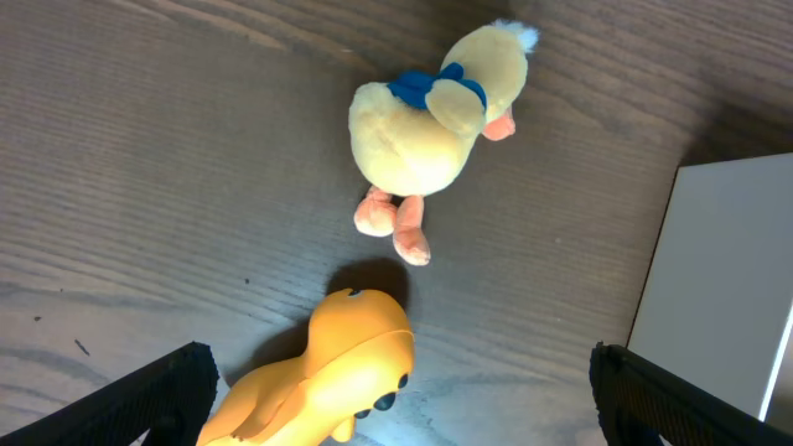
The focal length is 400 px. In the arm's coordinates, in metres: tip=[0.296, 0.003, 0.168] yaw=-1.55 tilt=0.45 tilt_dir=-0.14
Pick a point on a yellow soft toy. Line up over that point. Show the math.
Yellow soft toy: at (423, 115)
Spot straight below the gripper: (377, 270)
Error right in the image ≈ 0.021 m
Error up in the image ≈ 0.088 m
Image right, in the arm's axes = (cos(yaw), sin(yaw)) = (cos(-1.55), sin(-1.55)) = (0.021, -1.000)
Image up, in the arm's axes = (-sin(yaw), cos(yaw)) = (1.000, 0.021)
Move = error right × image right + error up × image up = 0.021 × (0.021, -1.000) + 0.088 × (1.000, 0.021) = (0.088, -0.019) m
New position = tip + move = (0.296, 0.003) + (0.088, -0.019) = (0.384, -0.016) m
Distance to move = √(0.088² + (-0.019)²) = 0.090 m
Lined up already (within 0.02 m)? 0.090 ≥ 0.02, so no
